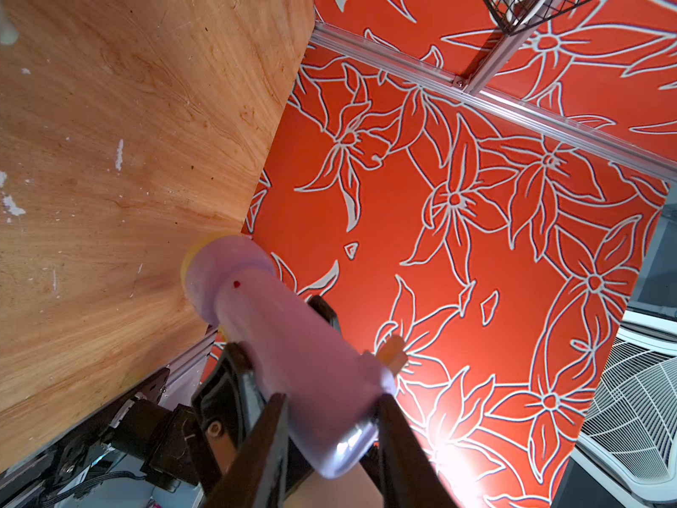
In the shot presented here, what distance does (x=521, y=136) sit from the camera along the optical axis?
71.0cm

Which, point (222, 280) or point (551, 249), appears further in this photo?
point (551, 249)

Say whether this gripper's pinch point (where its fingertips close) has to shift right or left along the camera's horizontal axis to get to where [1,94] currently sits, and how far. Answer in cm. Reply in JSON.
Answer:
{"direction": "left", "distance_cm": 20.0}

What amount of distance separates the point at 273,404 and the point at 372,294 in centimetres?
63.9

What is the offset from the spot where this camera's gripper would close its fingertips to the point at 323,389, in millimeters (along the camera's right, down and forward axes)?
(-3, -3, 4)

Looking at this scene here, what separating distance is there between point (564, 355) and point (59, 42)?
96.7cm

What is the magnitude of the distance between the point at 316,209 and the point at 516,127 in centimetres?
53.2

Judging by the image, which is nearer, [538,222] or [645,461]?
[538,222]

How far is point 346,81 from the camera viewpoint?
0.714 m

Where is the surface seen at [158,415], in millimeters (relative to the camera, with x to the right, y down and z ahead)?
(-272, 226, 425)

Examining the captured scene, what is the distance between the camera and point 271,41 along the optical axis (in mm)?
464

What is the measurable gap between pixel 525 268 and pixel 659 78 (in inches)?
15.49

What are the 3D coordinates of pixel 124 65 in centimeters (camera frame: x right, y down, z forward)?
(-18.1, -14.9, 23.0)

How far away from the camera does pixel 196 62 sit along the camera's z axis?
1.023 ft

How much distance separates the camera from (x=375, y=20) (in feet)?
2.021

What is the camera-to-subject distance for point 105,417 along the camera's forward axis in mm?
375

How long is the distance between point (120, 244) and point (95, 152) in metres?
0.100

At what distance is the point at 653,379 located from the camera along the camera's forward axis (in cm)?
147.8

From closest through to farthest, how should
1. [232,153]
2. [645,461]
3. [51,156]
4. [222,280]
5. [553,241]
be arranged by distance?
1. [222,280]
2. [51,156]
3. [232,153]
4. [553,241]
5. [645,461]

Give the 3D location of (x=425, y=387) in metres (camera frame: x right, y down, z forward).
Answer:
(0.212, 0.308, 0.718)

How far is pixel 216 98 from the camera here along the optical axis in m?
0.371

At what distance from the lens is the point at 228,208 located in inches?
20.87

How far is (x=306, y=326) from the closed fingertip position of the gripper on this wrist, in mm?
33

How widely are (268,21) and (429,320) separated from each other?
660mm

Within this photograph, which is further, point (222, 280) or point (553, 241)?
point (553, 241)

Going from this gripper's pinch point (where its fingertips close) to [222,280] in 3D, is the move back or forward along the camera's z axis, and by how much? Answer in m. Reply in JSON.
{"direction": "forward", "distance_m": 0.051}

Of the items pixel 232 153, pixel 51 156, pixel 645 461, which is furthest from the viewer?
pixel 645 461
